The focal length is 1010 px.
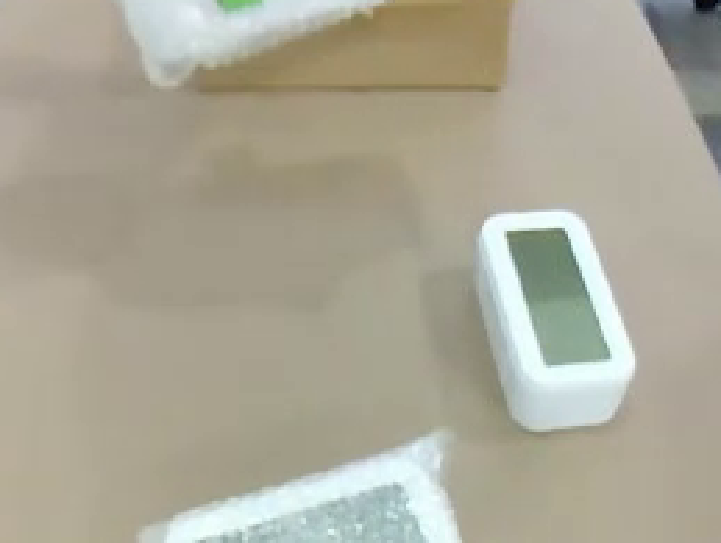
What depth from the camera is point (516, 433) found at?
22.91 inches

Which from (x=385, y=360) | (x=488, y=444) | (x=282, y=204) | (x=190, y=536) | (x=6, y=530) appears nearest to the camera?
(x=190, y=536)

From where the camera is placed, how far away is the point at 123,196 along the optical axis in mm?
718

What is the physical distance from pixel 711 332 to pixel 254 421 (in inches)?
11.90

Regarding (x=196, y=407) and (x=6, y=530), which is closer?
(x=6, y=530)

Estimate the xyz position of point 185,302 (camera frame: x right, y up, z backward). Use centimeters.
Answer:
(-11.2, -1.8, -64.7)

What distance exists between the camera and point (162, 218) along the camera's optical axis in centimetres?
70.2

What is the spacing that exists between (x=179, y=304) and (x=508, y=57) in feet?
1.229

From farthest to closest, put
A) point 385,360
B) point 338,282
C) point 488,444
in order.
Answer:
point 338,282 → point 385,360 → point 488,444

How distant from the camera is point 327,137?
76.4cm

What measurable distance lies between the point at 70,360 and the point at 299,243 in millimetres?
172

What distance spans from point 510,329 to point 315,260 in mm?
156

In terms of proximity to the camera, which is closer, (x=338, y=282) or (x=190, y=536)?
(x=190, y=536)

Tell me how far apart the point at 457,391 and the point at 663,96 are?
1.206 feet

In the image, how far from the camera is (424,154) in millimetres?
754

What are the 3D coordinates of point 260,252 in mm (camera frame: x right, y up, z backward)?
(-67, 14, -680)

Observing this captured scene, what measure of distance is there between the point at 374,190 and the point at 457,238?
7.3cm

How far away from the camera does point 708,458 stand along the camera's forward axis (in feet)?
1.883

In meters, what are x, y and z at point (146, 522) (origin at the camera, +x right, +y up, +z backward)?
(-0.118, -0.135, -0.537)

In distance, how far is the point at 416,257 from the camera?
2.232ft

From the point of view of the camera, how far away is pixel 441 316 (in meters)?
0.645

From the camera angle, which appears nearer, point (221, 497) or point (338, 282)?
point (221, 497)

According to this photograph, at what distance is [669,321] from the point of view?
0.647m
